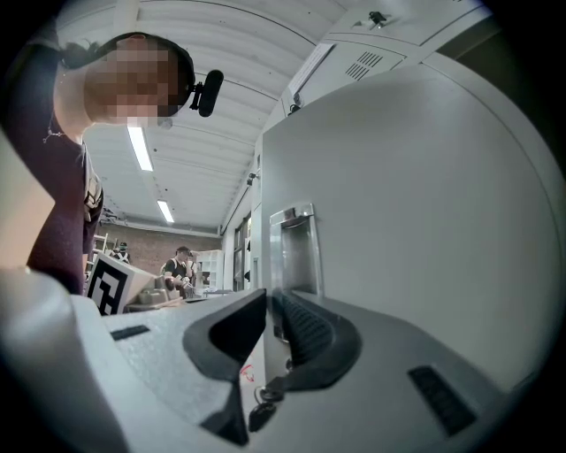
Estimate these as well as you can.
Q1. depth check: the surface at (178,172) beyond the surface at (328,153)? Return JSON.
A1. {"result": true}

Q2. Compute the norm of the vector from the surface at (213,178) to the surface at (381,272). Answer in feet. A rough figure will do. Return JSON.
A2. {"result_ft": 9}

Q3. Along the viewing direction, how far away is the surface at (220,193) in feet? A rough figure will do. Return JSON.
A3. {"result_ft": 9}

